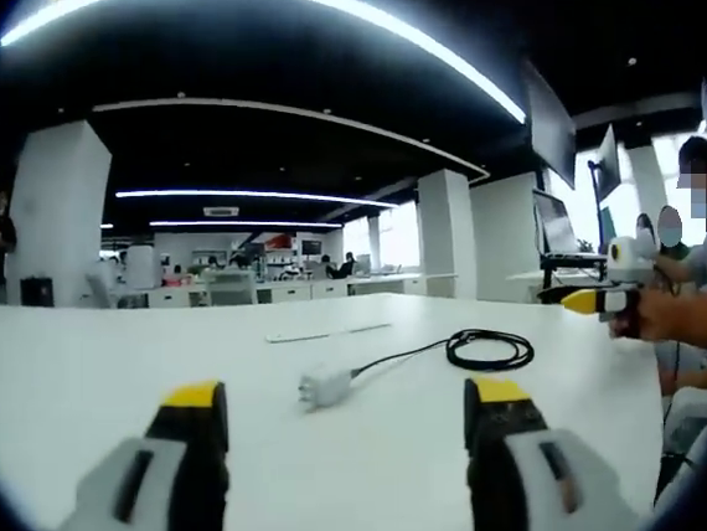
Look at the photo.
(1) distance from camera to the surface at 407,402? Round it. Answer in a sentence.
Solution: The surface at 407,402 appears at a camera distance of 24 cm.
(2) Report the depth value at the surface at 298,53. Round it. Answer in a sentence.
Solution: The range from the camera to the surface at 298,53 is 179 cm.
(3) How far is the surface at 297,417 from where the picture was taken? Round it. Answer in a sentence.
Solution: The depth at the surface at 297,417 is 22 cm.
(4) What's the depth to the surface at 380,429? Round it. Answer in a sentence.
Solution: The range from the camera to the surface at 380,429 is 19 cm.
